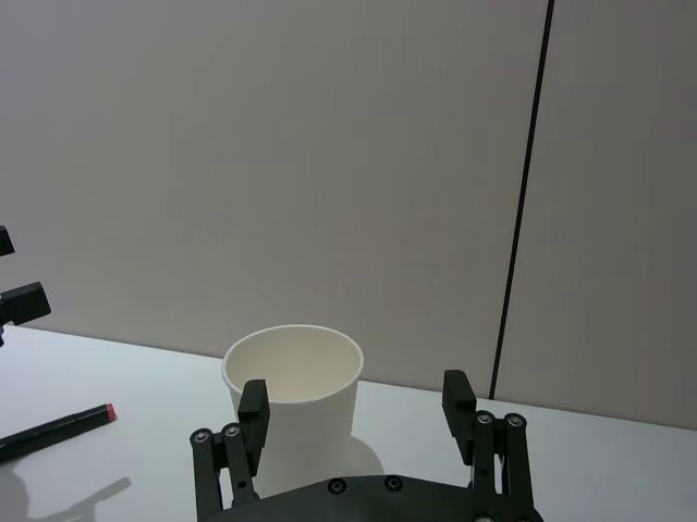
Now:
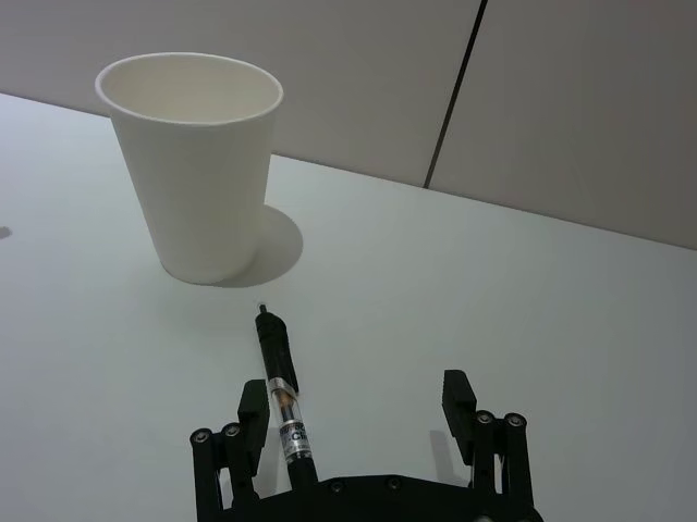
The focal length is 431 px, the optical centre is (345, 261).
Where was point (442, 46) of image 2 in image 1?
[485, 284]
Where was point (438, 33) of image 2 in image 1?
[479, 275]
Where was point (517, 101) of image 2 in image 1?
[562, 321]
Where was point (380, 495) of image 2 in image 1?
on the gripper
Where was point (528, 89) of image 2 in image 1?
[569, 311]
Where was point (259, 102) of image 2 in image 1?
[341, 360]
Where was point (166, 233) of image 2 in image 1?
[264, 483]
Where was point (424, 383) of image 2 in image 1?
out of view
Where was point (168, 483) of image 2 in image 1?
out of view
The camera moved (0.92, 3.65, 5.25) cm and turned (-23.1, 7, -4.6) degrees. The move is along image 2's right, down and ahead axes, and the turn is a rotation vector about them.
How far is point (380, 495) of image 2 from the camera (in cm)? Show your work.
Same point in image 1: it moves with the camera, so can't triangulate
Depth by eye ~ 10.5 cm
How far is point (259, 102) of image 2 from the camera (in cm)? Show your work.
Same point in image 1: (341, 360)
Lens distortion: small
Without the rotation = (341, 360) rotated by (23.1, -7, 4.6) degrees = (287, 181)
Disparity in y = 181 - 102 = 79 px
Pixels from centre = 181 - 261 = -80 px
Depth = (focal length * move down - pixels from centre * move ahead) / disparity = (431 * 3.65 - (-80) * 5.25) / 79 = (1573.15 - (-420)) / 79 = 1993.15 / 79 = 25.2 cm
